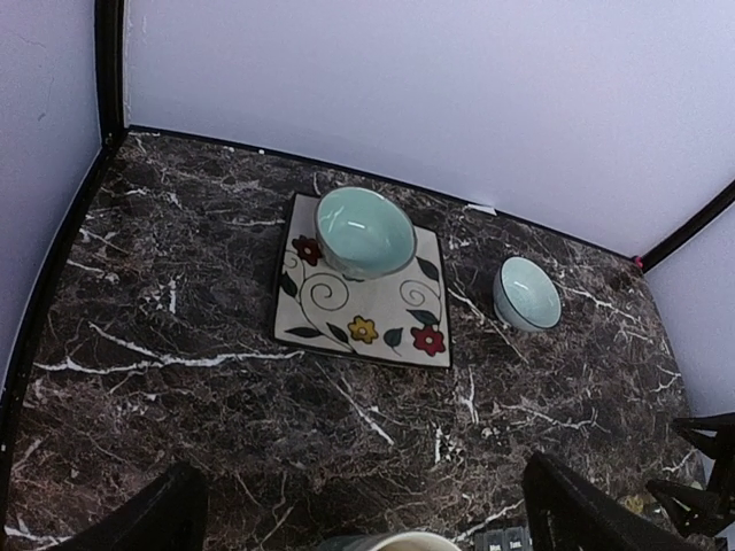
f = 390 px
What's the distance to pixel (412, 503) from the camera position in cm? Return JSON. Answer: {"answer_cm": 34.8}
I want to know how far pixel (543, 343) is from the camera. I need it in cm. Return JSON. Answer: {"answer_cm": 53.4}
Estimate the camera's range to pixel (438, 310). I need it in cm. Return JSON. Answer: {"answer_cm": 47.1}
